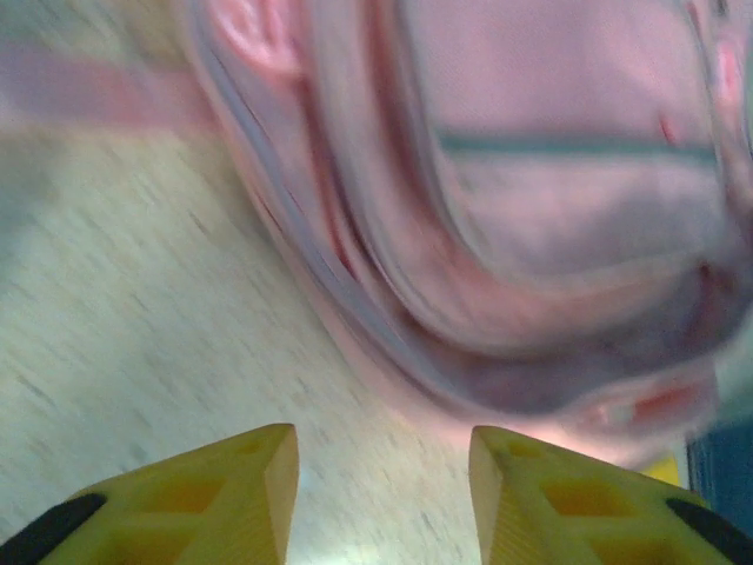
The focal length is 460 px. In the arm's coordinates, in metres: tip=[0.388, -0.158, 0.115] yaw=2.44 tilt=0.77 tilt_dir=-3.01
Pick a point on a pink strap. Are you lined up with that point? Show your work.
Pink strap: at (51, 88)
Going straight down, the gripper lands at: (242, 384)
Error right in the picture ≈ -0.066 m
Error up in the picture ≈ 0.101 m
Picture right, in the arm's axes = (cos(yaw), sin(yaw)) = (cos(2.44), sin(2.44)) = (-0.764, 0.645)
Picture up, in the arm's axes = (-sin(yaw), cos(yaw)) = (-0.645, -0.764)
Move = error right × picture right + error up × picture up = -0.066 × (-0.764, 0.645) + 0.101 × (-0.645, -0.764) = (-0.015, -0.120) m
New position = tip + move = (0.388, -0.158) + (-0.015, -0.120) = (0.373, -0.278) m
Length of the move = √((-0.015)² + (-0.120)²) = 0.121 m
Lined up (within 0.02 m)? 0.121 ≥ 0.02, so no
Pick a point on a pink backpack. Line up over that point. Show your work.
Pink backpack: at (500, 188)
Going straight down, the gripper lands at: (242, 384)
Error right in the picture ≈ 0.079 m
Error up in the picture ≈ 0.074 m
Picture right, in the arm's axes = (cos(yaw), sin(yaw)) = (cos(2.44), sin(2.44)) = (-0.764, 0.645)
Picture up, in the arm's axes = (-sin(yaw), cos(yaw)) = (-0.645, -0.764)
Move = error right × picture right + error up × picture up = 0.079 × (-0.764, 0.645) + 0.074 × (-0.645, -0.764) = (-0.108, -0.006) m
New position = tip + move = (0.388, -0.158) + (-0.108, -0.006) = (0.280, -0.164) m
Length of the move = √((-0.108)² + (-0.006)²) = 0.108 m
Lined up before the move (within 0.02 m)? 0.108 ≥ 0.02, so no
